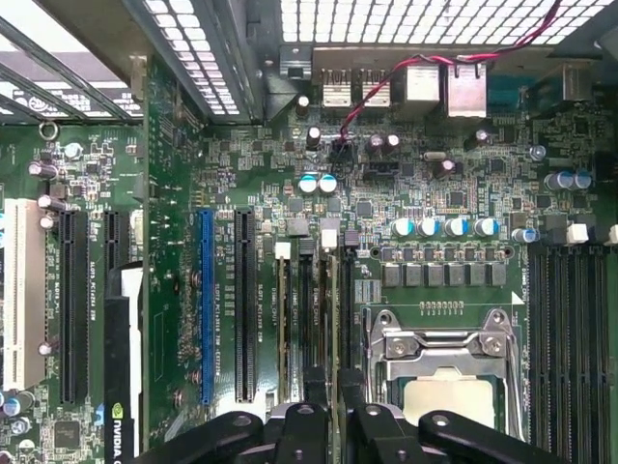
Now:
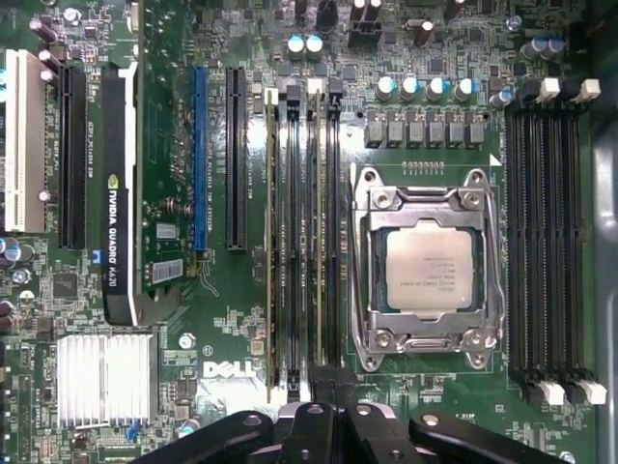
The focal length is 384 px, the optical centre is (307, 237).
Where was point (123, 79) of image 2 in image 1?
[126, 299]
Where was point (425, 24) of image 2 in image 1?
[445, 163]
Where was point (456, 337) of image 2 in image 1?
out of view
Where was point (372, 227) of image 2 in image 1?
[388, 377]
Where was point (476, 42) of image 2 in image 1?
[498, 172]
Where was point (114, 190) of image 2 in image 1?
[119, 420]
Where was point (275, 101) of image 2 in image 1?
[287, 256]
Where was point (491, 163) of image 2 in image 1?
[514, 302]
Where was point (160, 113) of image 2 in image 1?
[167, 311]
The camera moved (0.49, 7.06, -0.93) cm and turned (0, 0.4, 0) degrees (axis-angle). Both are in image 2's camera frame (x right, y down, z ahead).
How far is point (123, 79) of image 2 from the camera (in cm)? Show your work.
In image 1: (126, 299)
Lens distortion: small
Corrected for the turn = (126, 299) rotated by (0, -0.4, 0) degrees = (123, 299)
Parallax in y = 299 - 79 = 220 px
Pixels from centre = 299 - 237 = 62 px
Depth = (focal length × move down - pixels from centre × move ahead) / parallax = (384 × 7.06 - 62 × (-0.93)) / 220 = (2711.04 - (-57.66)) / 220 = 2768.7 / 220 = 12.6 cm
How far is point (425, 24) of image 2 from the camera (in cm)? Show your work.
In image 1: (445, 163)
Lens distortion: small
Corrected for the turn = (445, 163) rotated by (0, -0.4, 0) degrees = (442, 163)
Parallax in y = 163 - 24 = 139 px
Pixels from centre = 163 - 237 = -74 px
Depth = (focal length × move down - pixels from centre × move ahead) / parallax = (384 × 7.06 - (-74) × (-0.93)) / 139 = (2711.04 - 68.82) / 139 = 2642.22 / 139 = 19.0 cm
